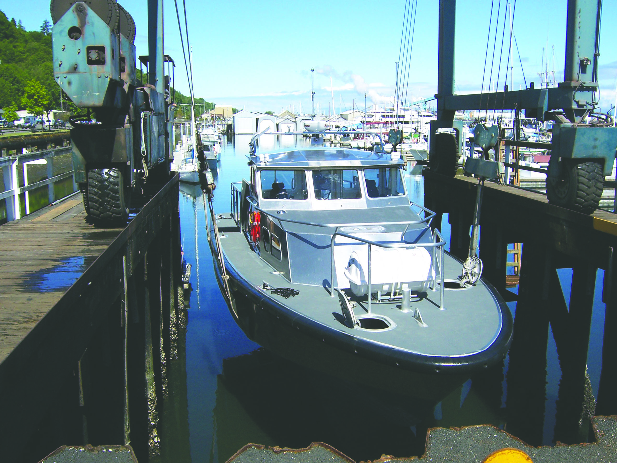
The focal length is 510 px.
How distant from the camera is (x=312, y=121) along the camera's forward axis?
1026 cm

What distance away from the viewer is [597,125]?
23.1 feet

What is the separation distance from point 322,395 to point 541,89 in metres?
5.86

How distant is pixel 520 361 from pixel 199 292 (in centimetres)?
901

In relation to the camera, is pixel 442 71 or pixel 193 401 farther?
pixel 442 71

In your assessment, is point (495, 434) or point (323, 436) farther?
point (323, 436)

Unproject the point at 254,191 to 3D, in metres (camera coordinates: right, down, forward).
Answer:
(-0.93, -0.70, 8.92)

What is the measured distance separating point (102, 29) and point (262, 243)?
3.93m

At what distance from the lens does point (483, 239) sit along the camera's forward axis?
963cm

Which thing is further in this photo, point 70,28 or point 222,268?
point 222,268

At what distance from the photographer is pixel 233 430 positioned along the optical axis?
8194mm

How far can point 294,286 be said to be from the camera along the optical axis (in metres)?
6.81

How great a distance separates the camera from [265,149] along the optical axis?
11.1m

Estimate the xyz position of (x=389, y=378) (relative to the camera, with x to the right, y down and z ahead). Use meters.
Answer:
(0.85, 1.55, 5.40)

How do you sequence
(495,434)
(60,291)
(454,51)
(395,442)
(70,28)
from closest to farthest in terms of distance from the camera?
(495,434) → (60,291) → (70,28) → (395,442) → (454,51)

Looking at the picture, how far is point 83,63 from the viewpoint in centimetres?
560

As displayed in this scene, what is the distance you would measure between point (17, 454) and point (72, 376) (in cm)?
196

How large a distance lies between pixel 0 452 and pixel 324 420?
584 cm

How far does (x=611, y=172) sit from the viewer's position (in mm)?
7064

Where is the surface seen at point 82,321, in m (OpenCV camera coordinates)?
(-1.77, 0.71, 4.01)

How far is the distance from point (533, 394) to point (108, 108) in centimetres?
775

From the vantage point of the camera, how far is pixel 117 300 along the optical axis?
18.6 ft

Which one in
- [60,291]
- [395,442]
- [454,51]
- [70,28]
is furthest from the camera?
[454,51]
